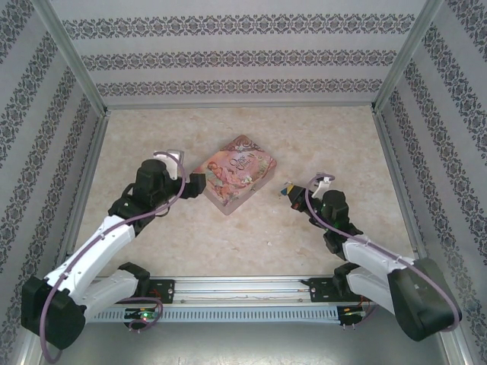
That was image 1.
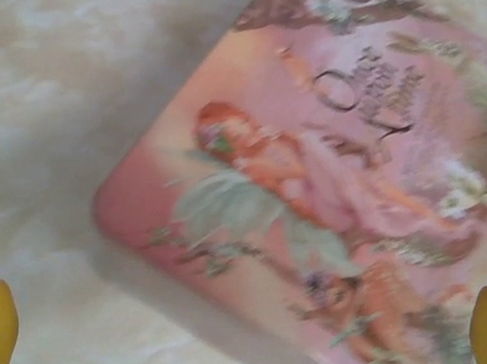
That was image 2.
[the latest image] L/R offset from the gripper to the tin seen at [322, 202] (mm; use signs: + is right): 38
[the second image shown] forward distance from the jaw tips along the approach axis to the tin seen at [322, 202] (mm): 125
